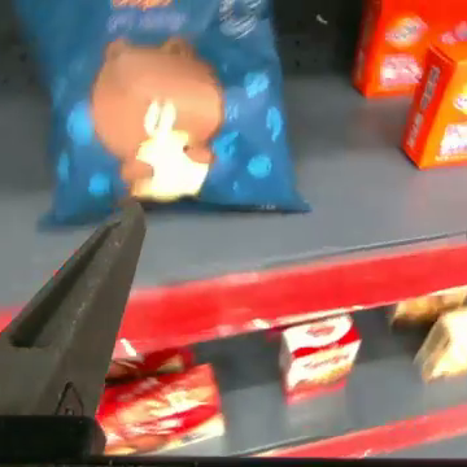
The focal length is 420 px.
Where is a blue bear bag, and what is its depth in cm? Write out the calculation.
Location: (161, 66)
Edges: (53, 111), (282, 99)
Size in pixels = √((282 − 53)² + (111 − 99)²) = 229 px
True size ≈ 15.9 cm
Depth = focal length × true size / size in pixels = 420 × 15.9 / 229 = 29.2 cm
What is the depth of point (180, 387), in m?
0.551
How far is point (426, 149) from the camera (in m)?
0.380
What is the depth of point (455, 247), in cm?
32.9
